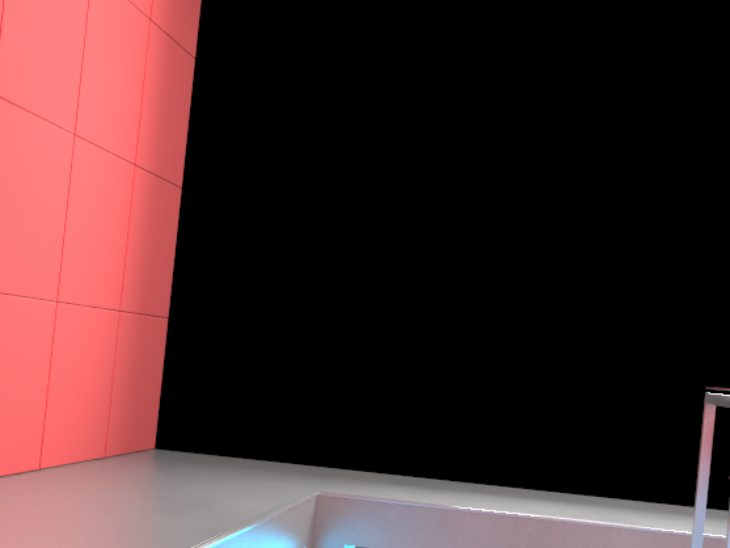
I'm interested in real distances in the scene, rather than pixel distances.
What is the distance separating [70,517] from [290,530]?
727 mm

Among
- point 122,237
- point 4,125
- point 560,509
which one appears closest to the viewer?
point 4,125

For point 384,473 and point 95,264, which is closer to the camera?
point 95,264

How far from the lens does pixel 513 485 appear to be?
4.25 metres

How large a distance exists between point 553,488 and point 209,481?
52.9 inches

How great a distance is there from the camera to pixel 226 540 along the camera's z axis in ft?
8.45

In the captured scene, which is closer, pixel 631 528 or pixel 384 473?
pixel 631 528

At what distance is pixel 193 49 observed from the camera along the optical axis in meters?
4.56

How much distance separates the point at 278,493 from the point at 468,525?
22.8 inches

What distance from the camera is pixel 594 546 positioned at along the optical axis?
341cm

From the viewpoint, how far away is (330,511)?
11.6ft

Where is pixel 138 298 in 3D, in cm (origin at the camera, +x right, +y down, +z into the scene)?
(-80, 9, 419)

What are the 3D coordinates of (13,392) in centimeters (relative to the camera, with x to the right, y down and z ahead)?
(-97, 33, 331)

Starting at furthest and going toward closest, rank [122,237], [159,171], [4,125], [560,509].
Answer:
[159,171] > [122,237] > [560,509] > [4,125]

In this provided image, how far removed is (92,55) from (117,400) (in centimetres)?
117

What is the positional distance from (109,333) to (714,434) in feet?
7.12

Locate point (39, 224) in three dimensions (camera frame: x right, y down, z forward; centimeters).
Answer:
(-91, -14, 340)

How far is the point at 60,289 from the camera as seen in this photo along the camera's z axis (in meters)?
3.56

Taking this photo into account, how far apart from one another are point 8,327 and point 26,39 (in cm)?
77

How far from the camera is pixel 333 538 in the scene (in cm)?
354

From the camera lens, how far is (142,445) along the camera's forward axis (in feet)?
14.3

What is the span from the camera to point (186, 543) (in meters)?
2.47
